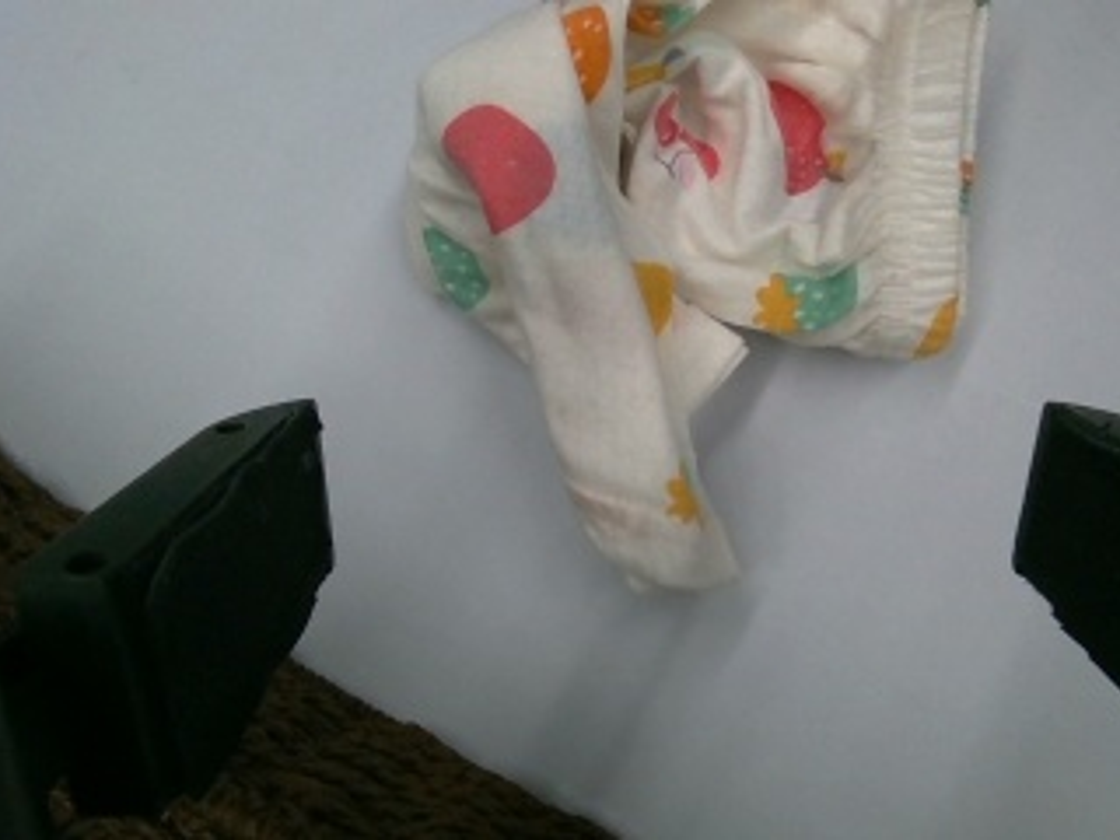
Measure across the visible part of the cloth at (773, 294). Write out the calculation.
Real size ≈ 12.8 cm
Endpoints: (446, 294), (964, 294)
Apparent size = 964 - 446 = 518 px
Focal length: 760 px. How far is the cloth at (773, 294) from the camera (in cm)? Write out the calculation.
Depth = focal length * real size / apparent size = 760 * 12.8 / 518 = 18.8 cm
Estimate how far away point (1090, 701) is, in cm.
18.4
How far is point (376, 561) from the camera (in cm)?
20.4
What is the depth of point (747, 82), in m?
0.18
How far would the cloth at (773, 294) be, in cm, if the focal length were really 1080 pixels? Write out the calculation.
Depth = focal length * real size / apparent size = 1080 * 12.8 / 518 = 26.7 cm
